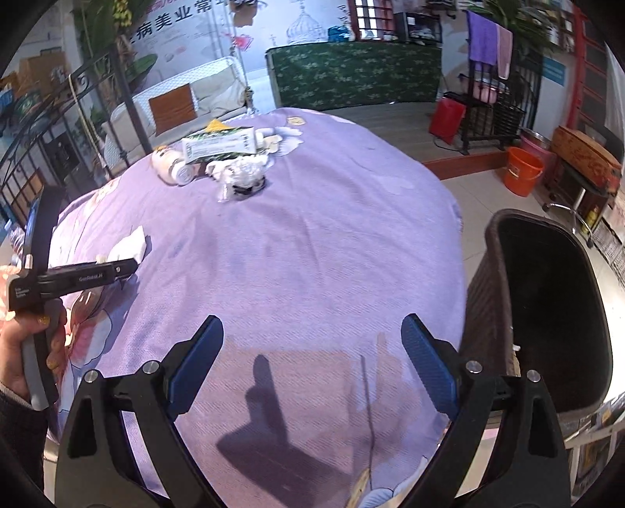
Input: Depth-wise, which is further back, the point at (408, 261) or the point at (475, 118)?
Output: The point at (475, 118)
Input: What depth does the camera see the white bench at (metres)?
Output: 1.301 m
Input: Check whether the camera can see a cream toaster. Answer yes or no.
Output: No
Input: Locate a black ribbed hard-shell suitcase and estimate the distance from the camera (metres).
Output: No black ribbed hard-shell suitcase in this image
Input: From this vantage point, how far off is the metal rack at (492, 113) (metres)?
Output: 1.161 m
